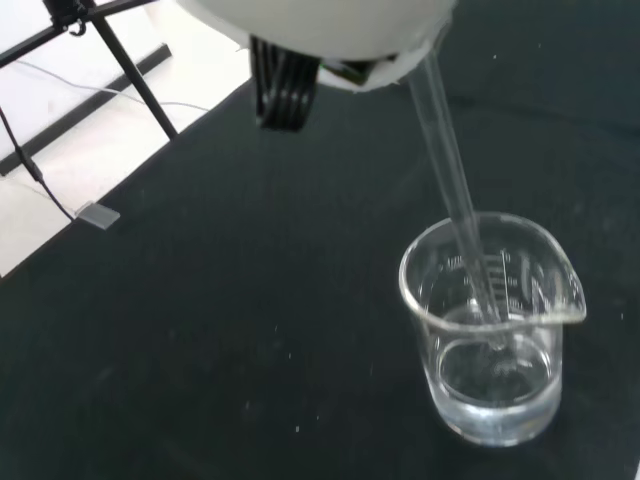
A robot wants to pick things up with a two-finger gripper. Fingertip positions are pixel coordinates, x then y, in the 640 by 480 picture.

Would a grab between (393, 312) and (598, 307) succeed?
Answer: Yes

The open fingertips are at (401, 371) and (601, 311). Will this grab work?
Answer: Yes

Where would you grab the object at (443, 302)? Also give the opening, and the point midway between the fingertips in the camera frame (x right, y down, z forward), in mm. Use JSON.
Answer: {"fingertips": [[388, 319], [602, 302]], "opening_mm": 90, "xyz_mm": [74, 31, 269]}

